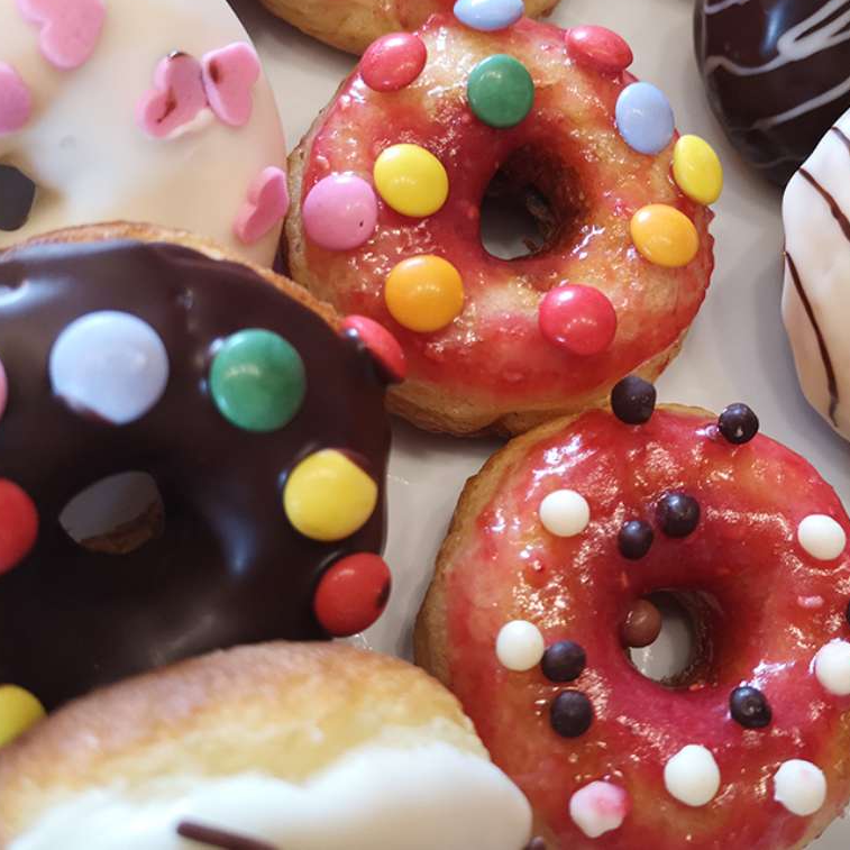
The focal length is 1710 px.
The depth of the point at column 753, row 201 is 29.6 centimeters.
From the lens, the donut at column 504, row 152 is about 26.0 centimeters away.
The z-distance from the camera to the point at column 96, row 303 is 18.8 centimeters.
